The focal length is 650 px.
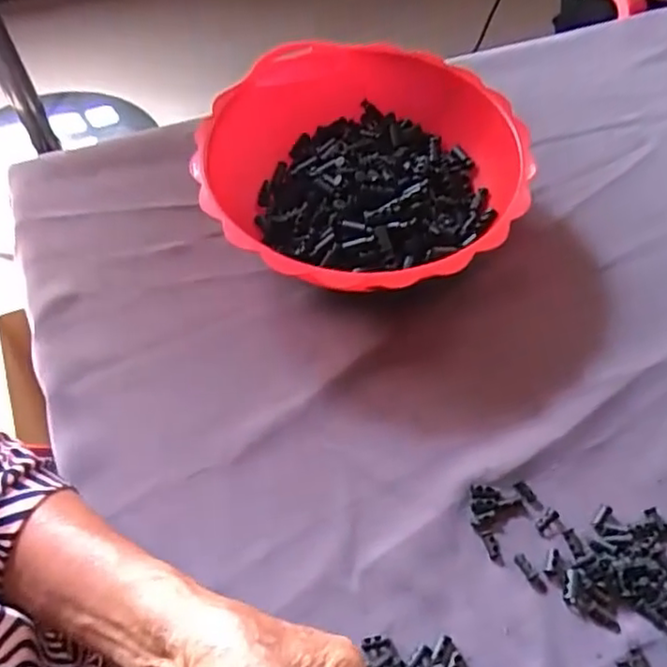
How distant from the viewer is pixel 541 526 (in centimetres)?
40.3

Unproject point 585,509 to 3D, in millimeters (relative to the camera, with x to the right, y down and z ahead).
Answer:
(160, 112, 406)

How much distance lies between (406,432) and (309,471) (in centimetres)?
7.0

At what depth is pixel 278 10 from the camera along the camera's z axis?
176.0 cm

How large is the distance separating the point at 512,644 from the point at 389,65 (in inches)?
17.08

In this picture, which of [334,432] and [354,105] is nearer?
[334,432]

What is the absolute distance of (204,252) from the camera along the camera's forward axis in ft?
1.753

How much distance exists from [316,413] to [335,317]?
0.082 m

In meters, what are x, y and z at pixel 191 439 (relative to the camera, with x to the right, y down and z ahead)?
(-0.096, 0.072, 0.442)

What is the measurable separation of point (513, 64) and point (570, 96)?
63mm

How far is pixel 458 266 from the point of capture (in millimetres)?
433

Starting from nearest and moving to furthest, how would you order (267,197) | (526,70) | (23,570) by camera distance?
(23,570), (267,197), (526,70)

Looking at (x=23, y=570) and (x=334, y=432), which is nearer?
(x=23, y=570)

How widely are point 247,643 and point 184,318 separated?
287mm

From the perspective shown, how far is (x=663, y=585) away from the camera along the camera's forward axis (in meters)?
0.379

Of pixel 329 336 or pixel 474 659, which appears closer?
pixel 474 659

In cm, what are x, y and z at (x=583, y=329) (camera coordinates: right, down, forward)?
(18.7, -0.3, 48.4)

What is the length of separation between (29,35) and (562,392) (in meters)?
1.875

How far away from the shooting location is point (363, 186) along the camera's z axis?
478 mm

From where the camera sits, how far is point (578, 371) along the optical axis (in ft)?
1.513

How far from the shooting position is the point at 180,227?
1.800ft

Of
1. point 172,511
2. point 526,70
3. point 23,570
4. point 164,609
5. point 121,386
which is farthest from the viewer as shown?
point 526,70

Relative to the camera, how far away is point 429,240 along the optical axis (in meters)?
0.458
